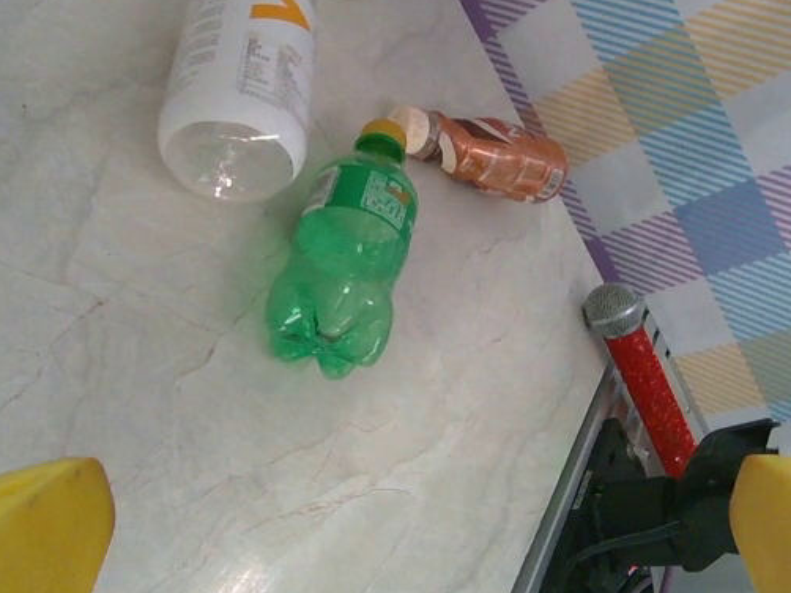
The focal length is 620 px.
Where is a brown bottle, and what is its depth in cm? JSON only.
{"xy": [511, 161], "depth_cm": 47.1}
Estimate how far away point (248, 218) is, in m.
0.328
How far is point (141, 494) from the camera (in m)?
0.242
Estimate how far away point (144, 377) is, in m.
0.258
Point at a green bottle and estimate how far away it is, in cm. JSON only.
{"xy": [328, 311], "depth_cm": 28.0}
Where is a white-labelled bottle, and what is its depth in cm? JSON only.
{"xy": [233, 114], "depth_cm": 25.7}
